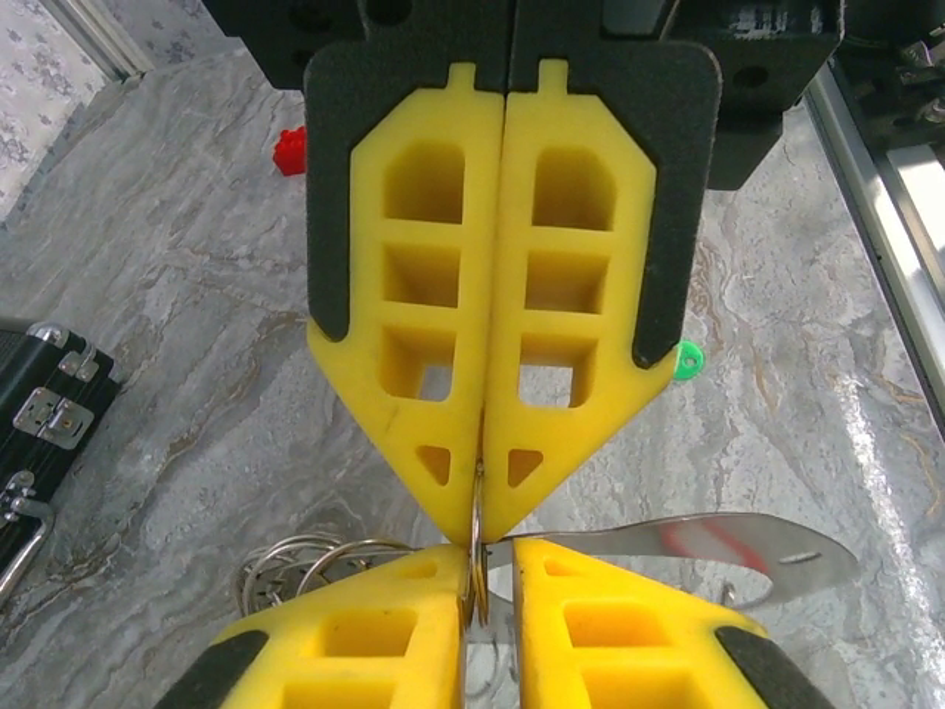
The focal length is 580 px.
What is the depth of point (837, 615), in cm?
22.4
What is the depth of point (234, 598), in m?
0.299
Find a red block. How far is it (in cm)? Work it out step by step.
Position in the image: (290, 148)
Edge pixels: (289, 130), (289, 175)
Size in the image = 175 - 130 = 45 px
True size: about 3.5 cm
Depth = focal length * true size / size in the image = 580 * 3.5 / 45 = 45.1 cm
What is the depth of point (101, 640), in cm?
30.8
